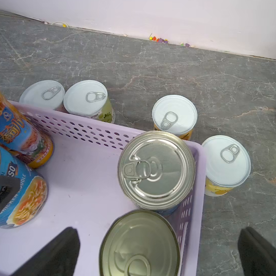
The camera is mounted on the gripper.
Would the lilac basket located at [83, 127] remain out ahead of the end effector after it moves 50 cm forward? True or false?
false
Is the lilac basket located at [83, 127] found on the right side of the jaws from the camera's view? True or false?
false
